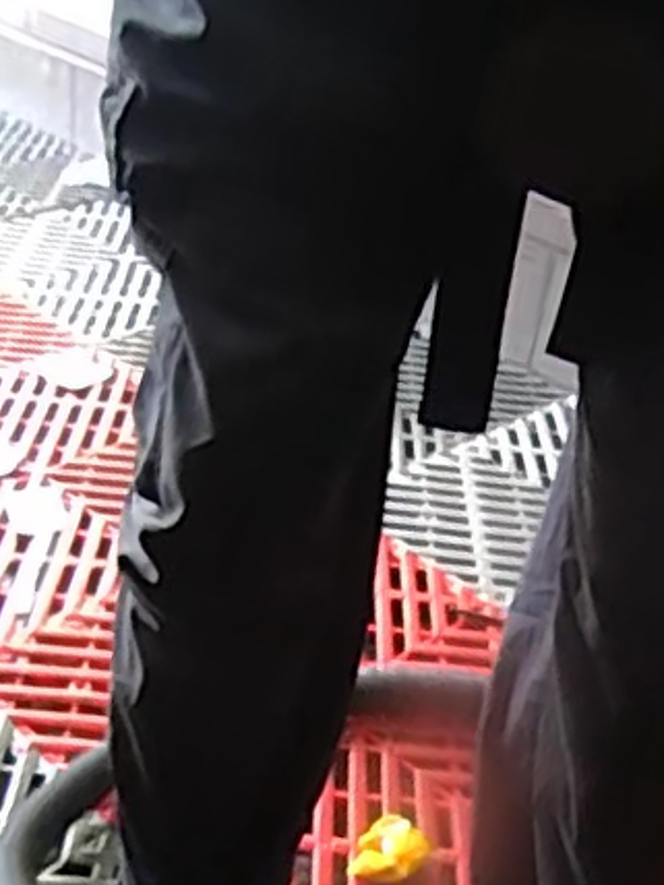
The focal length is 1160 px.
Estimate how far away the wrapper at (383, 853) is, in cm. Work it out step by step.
Edges: (352, 854), (430, 853)
Actual span ≈ 6.3 cm
Apparent span = √((430 − 352)² + (854 − 853)²) = 78 px
Distance from the camera = focal length × actual span / apparent span = 1160 × 6.3 / 78 = 93.7 cm
